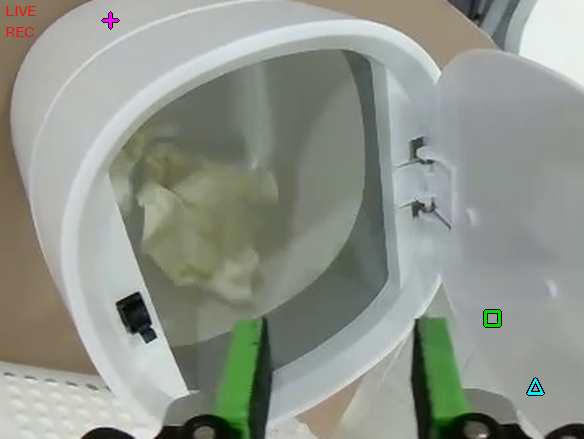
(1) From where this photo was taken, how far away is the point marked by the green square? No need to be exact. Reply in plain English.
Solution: The depth is 0.18 m.
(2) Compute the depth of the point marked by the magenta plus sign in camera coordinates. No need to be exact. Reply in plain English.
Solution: Depth: 0.19 m.
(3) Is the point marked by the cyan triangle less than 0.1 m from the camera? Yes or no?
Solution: No.
